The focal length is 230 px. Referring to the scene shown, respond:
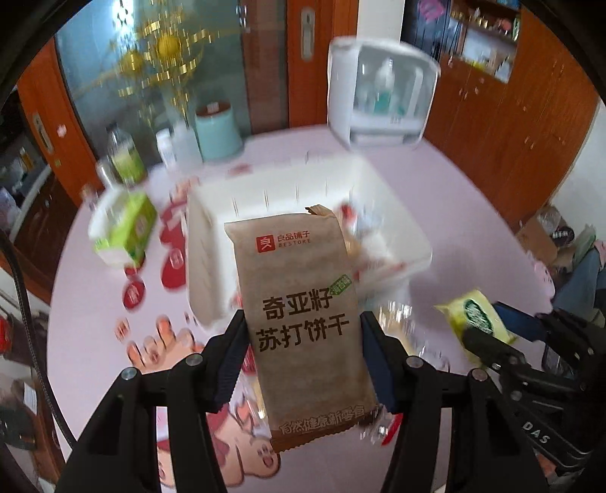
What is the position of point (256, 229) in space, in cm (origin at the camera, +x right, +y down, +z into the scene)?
(-2.3, -1.4, 11.7)

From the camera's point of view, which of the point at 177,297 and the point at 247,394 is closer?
the point at 247,394

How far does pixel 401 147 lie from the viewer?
0.580m

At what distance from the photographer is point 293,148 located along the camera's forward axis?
55.9 cm

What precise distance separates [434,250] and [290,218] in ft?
1.220

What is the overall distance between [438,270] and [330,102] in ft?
1.624

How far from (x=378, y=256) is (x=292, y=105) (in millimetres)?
503

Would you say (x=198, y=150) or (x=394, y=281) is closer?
(x=394, y=281)

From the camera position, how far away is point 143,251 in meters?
0.379

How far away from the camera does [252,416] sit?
0.246 meters

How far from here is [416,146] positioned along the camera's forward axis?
59.8 centimetres

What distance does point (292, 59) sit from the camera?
45.2 centimetres

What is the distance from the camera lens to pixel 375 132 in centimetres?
51.2

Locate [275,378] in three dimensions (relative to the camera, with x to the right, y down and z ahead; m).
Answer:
(-0.012, 0.058, 0.100)

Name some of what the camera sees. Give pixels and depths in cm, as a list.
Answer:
- green tissue pack [129,228]: 33.2 cm
- white organiser case [383,95]: 44.2 cm
- pink tablecloth [455,212]: 44.7 cm
- brown cracker packet [303,303]: 10.8 cm
- white bin [201,243]: 34.3 cm
- teal canister [218,129]: 45.7 cm

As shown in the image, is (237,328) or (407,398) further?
(237,328)

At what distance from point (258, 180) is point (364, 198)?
0.199m

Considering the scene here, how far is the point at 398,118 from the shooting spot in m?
0.471
